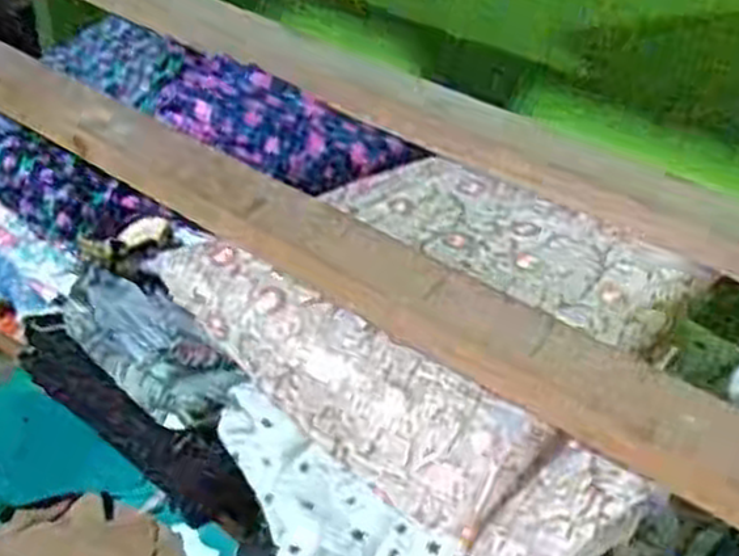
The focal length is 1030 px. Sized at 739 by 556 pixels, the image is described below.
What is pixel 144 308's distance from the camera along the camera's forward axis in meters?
0.643

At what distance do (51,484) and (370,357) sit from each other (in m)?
0.603

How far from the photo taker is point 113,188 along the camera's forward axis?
2.103 feet

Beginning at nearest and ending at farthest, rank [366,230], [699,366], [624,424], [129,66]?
[624,424] → [366,230] → [699,366] → [129,66]

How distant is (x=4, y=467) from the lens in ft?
3.195

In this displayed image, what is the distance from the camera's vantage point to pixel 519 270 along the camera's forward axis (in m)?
0.509

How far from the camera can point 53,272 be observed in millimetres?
694

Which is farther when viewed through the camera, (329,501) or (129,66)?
(129,66)

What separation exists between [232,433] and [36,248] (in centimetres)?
23.7

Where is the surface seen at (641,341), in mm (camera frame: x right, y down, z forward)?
(125, 30, 499)

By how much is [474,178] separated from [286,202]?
0.130 meters

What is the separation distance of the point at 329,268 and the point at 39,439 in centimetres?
61.0

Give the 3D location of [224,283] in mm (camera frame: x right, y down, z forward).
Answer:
(-71, 3, 499)

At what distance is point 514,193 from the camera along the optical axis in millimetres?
576

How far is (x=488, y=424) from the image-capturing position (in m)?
0.454

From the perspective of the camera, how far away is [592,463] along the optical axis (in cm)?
45.4

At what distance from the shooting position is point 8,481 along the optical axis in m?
0.967

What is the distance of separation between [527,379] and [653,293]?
0.104 m

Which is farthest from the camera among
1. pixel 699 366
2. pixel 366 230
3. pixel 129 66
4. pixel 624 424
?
pixel 129 66

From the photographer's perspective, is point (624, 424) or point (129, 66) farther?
point (129, 66)

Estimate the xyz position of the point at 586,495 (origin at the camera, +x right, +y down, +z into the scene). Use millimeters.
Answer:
(89, 91, 441)

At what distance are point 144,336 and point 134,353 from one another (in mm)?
15
